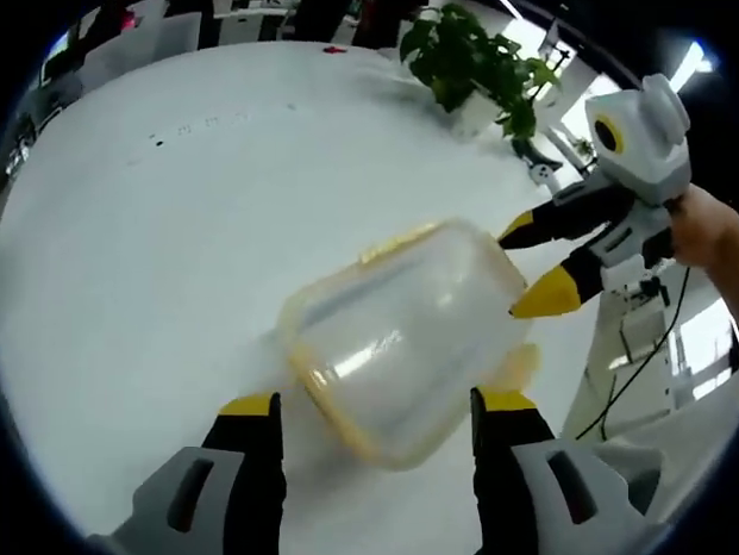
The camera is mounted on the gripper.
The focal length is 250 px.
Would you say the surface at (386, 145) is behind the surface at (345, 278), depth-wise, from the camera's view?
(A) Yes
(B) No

A

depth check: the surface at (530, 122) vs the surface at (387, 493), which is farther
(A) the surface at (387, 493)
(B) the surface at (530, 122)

B

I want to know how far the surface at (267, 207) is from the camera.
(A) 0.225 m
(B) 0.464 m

A

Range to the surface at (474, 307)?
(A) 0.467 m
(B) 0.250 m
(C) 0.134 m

B

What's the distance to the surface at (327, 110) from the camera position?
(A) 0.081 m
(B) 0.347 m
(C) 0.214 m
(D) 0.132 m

B

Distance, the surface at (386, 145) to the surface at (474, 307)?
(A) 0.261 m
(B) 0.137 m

A

